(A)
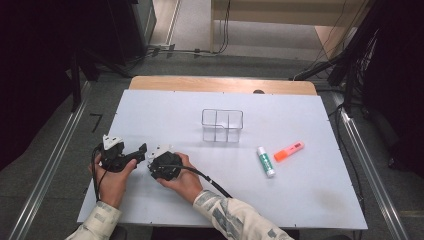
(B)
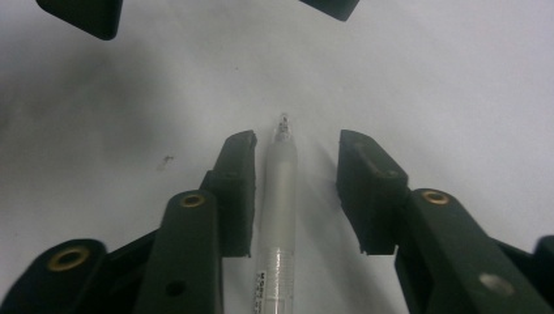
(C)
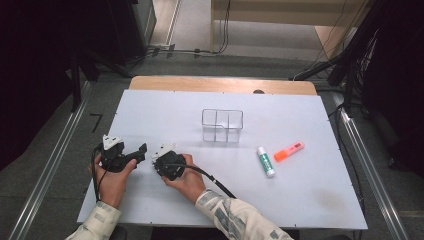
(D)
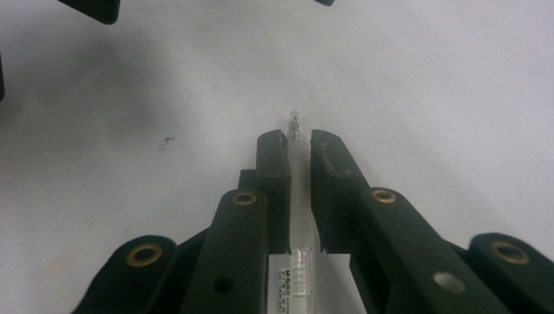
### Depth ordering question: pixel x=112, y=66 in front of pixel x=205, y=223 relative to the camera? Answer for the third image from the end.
No.

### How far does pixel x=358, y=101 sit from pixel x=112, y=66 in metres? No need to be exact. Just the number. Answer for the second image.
0.12

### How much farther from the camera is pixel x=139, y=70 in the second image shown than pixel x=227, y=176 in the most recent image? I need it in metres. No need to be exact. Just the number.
0.02

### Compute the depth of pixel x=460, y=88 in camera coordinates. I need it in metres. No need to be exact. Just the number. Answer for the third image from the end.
0.13

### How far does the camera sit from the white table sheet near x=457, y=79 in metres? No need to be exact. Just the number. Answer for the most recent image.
0.14

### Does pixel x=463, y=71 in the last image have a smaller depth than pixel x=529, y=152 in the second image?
No.

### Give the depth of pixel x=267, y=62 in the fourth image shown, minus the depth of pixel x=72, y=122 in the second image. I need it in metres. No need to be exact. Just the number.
0.02

